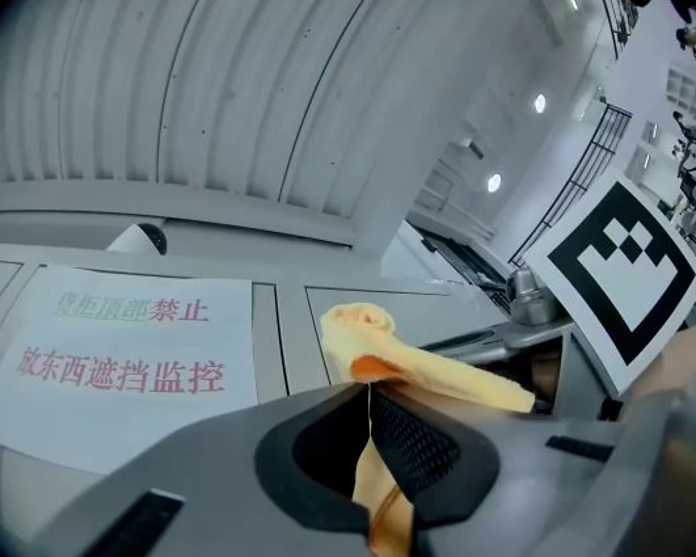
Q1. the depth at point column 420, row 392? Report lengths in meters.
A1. about 0.08 metres

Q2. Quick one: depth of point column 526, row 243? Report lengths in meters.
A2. about 4.69 metres

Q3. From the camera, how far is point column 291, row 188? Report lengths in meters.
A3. about 1.18 metres

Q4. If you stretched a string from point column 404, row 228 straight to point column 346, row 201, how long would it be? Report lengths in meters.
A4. about 1.24 metres

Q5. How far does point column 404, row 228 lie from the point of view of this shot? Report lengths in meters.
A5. about 2.35 metres

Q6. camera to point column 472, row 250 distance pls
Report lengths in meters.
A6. about 5.26 metres

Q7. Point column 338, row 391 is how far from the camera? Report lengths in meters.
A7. about 0.09 metres

